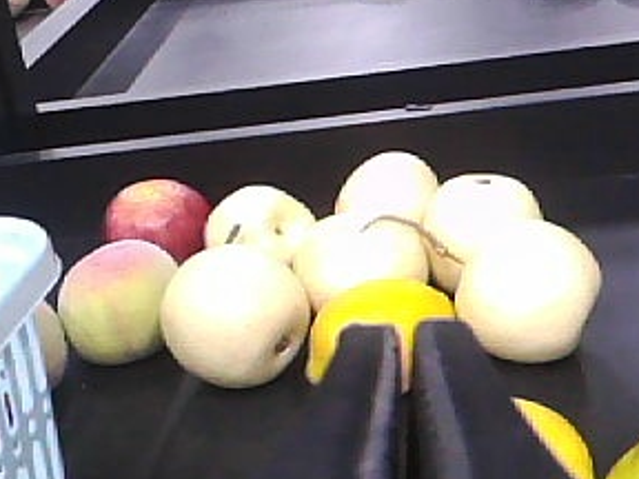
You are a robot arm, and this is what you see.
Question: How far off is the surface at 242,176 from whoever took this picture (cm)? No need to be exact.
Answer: 88 cm.

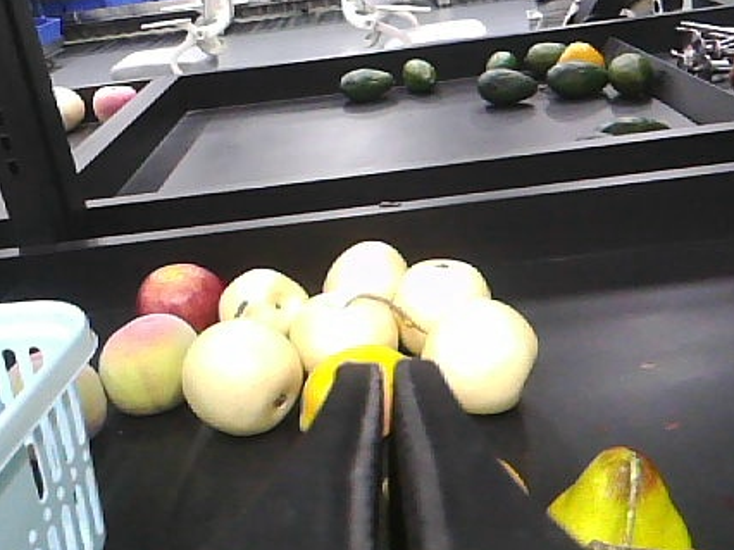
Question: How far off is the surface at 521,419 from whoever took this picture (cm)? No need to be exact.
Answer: 61 cm.

